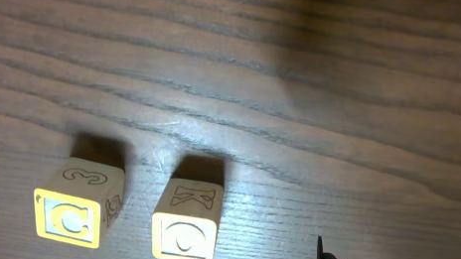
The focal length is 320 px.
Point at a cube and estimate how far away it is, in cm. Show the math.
Pixel: (79, 196)
Endpoints: (67, 242), (87, 161)
Apparent span = sqrt((87 - 67)**2 + (242 - 161)**2) = 83 px
True span ~ 4.1 cm
Depth = focal length * true span / apparent span = 320 * 4.1 / 83 = 15.8 cm
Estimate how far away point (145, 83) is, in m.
0.149
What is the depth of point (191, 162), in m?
0.169
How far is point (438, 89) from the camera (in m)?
0.147
